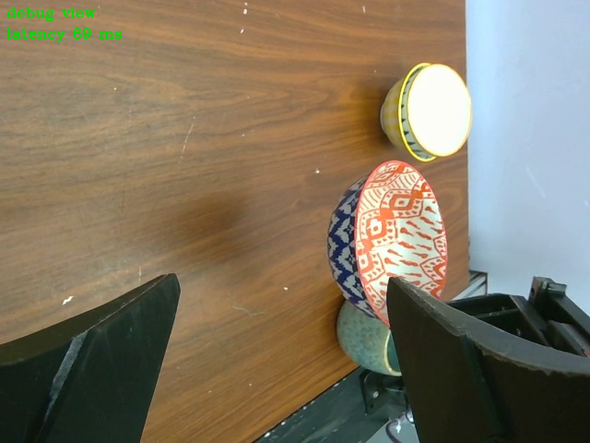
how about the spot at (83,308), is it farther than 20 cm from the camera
Yes
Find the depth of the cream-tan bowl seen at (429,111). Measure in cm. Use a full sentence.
From where the picture was taken, the cream-tan bowl seen at (429,111) is about 43.1 cm away.
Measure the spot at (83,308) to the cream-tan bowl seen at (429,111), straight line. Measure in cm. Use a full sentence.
The segment joining the spot at (83,308) and the cream-tan bowl seen at (429,111) has a length of 41.2 cm.
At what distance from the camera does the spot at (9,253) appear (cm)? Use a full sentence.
The distance from the camera to the spot at (9,253) is 24.8 cm.
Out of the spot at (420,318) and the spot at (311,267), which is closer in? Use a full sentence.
For the spot at (420,318) versus the spot at (311,267), closer to the camera is the spot at (420,318).
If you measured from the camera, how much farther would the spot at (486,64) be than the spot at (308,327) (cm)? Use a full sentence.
Subtracting the depth of the spot at (308,327) from that of the spot at (486,64) gives 20.8 cm.
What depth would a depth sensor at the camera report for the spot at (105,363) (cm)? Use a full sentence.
Seen from the camera, the spot at (105,363) lies at a depth of 9.1 cm.
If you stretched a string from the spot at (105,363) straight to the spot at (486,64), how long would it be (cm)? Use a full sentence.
As the crow flies, the spot at (105,363) to the spot at (486,64) is 75.4 cm.
